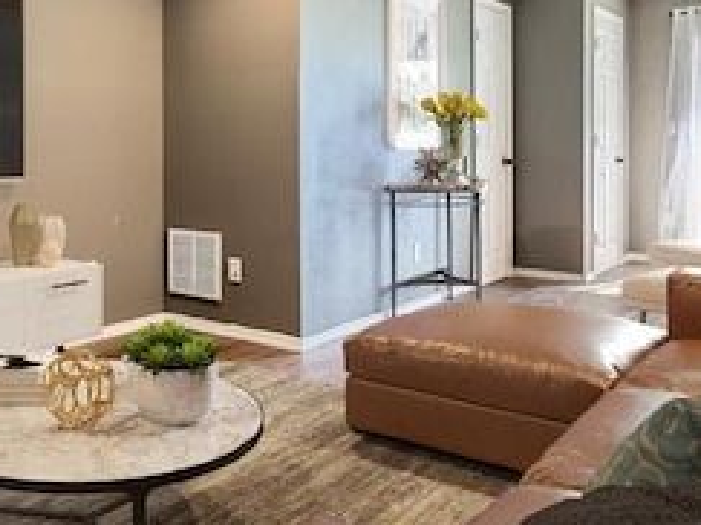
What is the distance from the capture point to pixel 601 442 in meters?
1.89

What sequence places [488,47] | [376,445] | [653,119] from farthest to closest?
[653,119], [488,47], [376,445]

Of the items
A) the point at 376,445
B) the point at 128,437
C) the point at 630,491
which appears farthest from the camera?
the point at 376,445

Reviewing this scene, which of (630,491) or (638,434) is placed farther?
(638,434)

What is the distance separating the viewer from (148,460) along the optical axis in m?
1.71

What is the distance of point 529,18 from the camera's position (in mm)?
6410

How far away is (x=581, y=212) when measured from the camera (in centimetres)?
639

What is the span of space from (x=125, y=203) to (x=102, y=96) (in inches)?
23.7

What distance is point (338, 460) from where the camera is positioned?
8.80ft

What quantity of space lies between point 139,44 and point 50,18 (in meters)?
0.64

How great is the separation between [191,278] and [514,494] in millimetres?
2907

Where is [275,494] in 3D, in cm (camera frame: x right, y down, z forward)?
(-24, 66, 239)

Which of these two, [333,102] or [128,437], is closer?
[128,437]

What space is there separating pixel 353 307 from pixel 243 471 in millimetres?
2005

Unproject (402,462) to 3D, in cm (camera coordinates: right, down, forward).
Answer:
(12, 62, 271)

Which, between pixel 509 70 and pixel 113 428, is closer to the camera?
pixel 113 428

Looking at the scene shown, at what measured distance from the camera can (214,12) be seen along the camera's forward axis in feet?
13.1

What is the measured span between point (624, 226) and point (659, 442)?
6700 mm

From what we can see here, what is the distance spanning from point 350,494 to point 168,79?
2.61 metres

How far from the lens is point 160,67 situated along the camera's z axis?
13.7ft

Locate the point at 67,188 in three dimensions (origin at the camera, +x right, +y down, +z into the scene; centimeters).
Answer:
(-142, -36, 369)

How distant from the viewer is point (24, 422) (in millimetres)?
1833

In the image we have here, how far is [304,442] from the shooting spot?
2.80 metres
